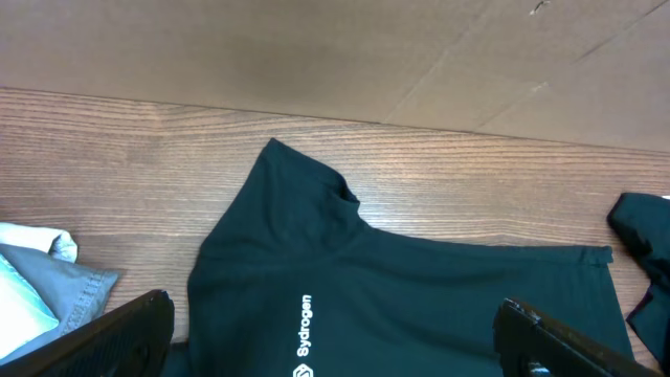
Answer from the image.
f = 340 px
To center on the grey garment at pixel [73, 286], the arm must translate left.
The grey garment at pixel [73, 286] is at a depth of 30.4 cm.
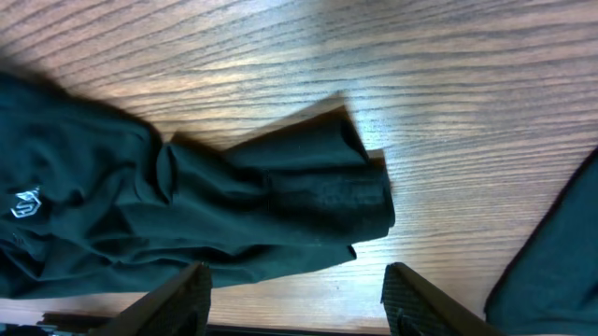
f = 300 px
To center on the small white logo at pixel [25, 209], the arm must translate left.
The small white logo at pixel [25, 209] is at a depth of 25.4 cm.
